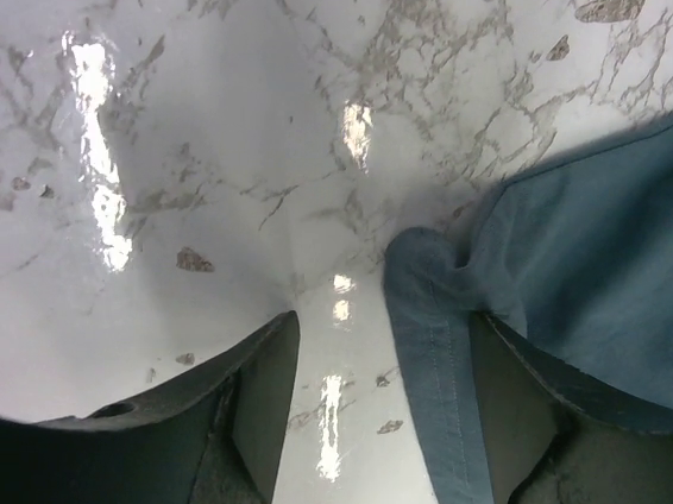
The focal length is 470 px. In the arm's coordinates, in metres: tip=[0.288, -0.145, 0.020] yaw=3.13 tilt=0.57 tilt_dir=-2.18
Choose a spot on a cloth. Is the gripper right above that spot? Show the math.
Cloth: at (616, 251)
Spot straight below the gripper: (370, 305)
Offset right in the picture ≈ 0.087 m
Offset up in the picture ≈ 0.014 m
Picture right, in the arm's axes = (cos(yaw), sin(yaw)) = (cos(3.13), sin(3.13)) = (-1.000, 0.012)
Picture up, in the arm's axes = (-sin(yaw), cos(yaw)) = (-0.012, -1.000)
Move = offset right × picture right + offset up × picture up = 0.087 × (-1.000, 0.012) + 0.014 × (-0.012, -1.000) = (-0.087, -0.013) m
New position = tip + move = (0.288, -0.145) + (-0.087, -0.013) = (0.201, -0.158) m
Length of the move = √((-0.087)² + (-0.013)²) = 0.088 m
Lined up (within 0.02 m)? 0.088 ≥ 0.02, so no
